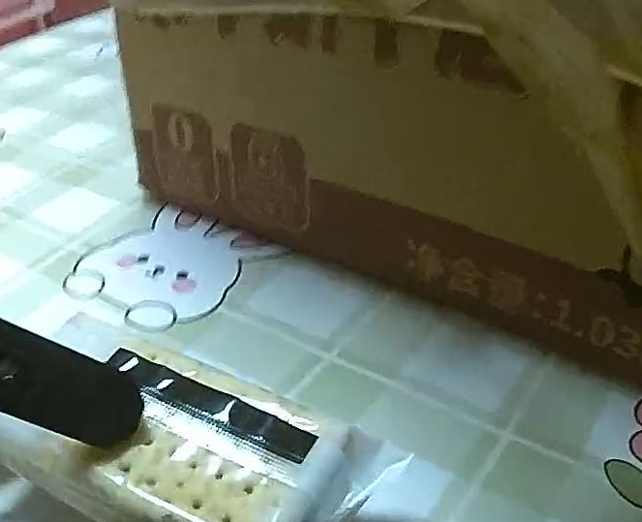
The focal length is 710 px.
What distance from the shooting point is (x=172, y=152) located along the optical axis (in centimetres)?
30.3

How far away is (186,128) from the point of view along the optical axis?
291 millimetres

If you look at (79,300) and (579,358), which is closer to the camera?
(579,358)

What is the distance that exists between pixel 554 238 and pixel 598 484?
0.076 metres

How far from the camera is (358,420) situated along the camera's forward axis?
21.7 centimetres

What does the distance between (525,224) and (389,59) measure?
66 millimetres

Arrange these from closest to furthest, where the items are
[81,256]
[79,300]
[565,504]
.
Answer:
[565,504], [79,300], [81,256]

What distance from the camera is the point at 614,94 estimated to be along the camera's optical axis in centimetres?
13.6

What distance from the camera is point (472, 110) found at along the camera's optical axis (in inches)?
8.50

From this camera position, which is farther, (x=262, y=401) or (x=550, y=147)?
(x=550, y=147)

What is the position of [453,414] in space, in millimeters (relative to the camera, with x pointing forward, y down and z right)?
(219, 47, 42)

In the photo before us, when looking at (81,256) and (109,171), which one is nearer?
(81,256)

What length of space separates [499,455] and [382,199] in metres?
0.097

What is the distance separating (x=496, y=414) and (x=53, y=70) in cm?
43.0

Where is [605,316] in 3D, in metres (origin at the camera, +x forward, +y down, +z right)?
(0.221, 0.015, 0.092)

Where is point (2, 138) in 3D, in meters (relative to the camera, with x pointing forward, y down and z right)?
(0.403, -0.079, -0.189)

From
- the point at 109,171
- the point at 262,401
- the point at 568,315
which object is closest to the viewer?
the point at 262,401

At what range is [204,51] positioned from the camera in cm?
26.4

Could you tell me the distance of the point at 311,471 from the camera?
0.142m

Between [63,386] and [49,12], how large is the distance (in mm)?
961

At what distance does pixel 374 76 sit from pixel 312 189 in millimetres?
56

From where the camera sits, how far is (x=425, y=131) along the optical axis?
0.752 feet

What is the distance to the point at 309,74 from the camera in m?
0.243
